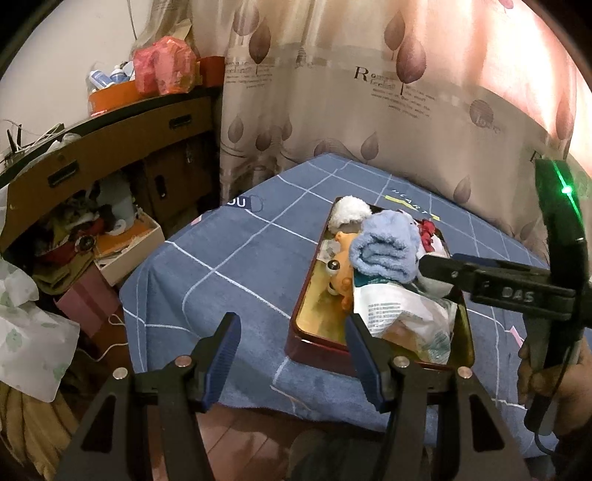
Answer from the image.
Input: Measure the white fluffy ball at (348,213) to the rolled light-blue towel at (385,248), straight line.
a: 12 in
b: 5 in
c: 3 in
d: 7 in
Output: b
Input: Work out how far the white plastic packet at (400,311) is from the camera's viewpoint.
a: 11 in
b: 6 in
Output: b
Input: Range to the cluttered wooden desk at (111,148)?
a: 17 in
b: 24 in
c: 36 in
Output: a
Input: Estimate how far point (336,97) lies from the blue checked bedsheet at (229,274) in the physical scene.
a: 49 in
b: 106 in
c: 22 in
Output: c
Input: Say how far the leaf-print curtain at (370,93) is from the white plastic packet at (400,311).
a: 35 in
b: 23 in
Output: b
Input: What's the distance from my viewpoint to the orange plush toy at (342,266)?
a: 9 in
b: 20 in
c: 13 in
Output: a
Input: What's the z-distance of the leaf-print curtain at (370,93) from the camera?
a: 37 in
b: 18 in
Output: b
